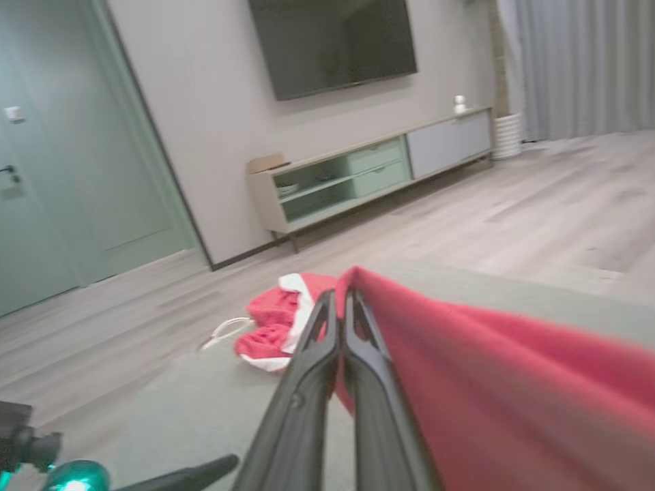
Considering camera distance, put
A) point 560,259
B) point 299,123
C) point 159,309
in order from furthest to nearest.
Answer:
point 299,123, point 159,309, point 560,259

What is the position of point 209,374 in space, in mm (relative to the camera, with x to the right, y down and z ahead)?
(-147, 160, 411)

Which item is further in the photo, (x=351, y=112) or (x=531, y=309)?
(x=351, y=112)

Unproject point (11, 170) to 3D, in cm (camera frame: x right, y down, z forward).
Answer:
(-206.4, -49.0, 223.1)

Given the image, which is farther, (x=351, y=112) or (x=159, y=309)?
(x=351, y=112)

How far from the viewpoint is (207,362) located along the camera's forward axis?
43.9 centimetres

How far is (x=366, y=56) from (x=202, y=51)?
3.468 feet

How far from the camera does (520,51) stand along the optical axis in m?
3.31

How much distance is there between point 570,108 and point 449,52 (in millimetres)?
1334

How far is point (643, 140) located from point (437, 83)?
1558mm

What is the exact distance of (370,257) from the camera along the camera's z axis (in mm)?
1656

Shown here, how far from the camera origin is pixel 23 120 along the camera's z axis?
2.22m

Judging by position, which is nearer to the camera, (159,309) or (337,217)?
(159,309)

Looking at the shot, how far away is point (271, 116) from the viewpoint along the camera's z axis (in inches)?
86.34

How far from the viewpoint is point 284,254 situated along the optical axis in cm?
209.3

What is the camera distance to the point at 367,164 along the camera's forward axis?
2.21 metres

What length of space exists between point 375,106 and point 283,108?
0.72 m

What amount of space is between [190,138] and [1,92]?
1.32m

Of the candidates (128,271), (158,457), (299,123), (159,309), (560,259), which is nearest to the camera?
(158,457)

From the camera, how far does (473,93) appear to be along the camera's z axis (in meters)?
2.94

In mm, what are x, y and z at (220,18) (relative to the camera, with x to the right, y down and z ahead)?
(-594, -1267, 1970)

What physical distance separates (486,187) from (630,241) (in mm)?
1258

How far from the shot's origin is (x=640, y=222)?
122.9 cm
